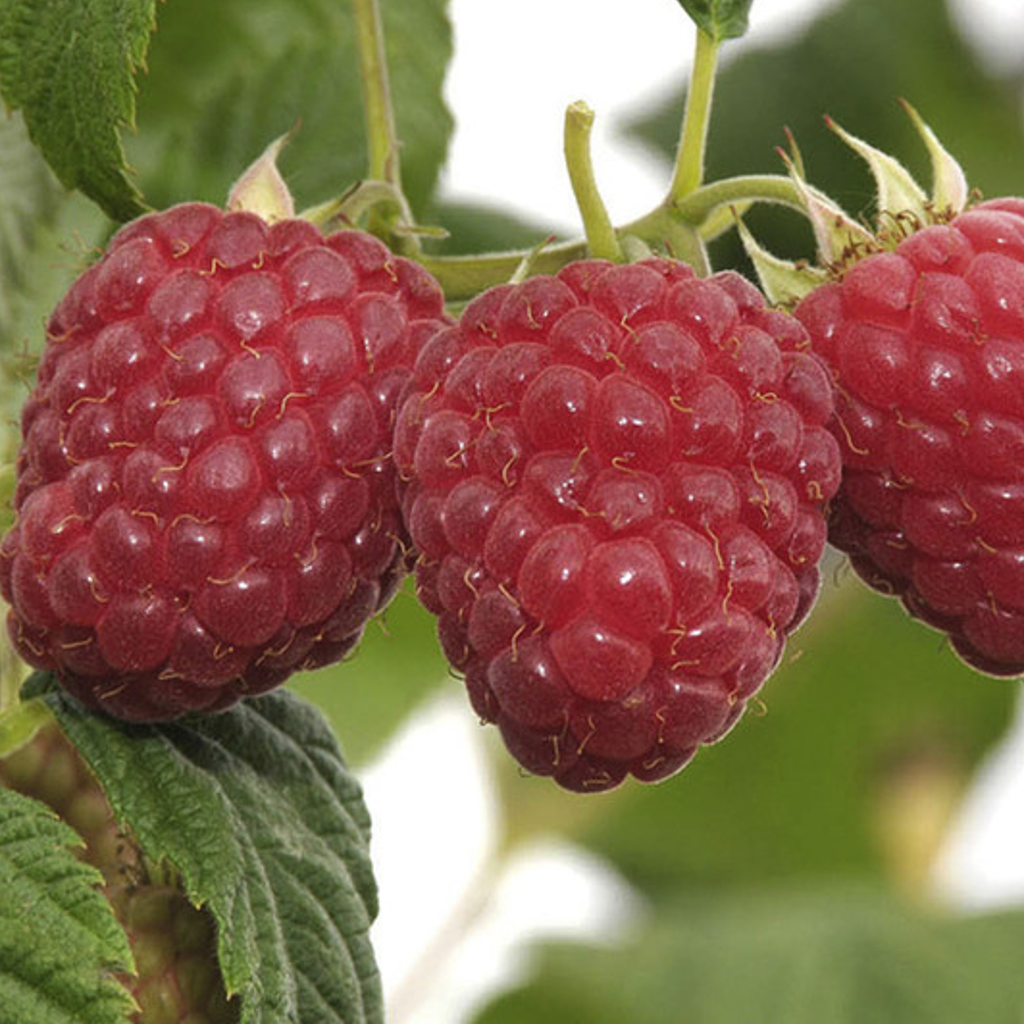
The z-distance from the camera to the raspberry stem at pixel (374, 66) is 18.2 cm.
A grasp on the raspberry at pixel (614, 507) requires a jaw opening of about 2.0 cm.
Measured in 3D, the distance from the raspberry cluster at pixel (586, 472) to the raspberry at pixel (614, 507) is 0.3 cm.
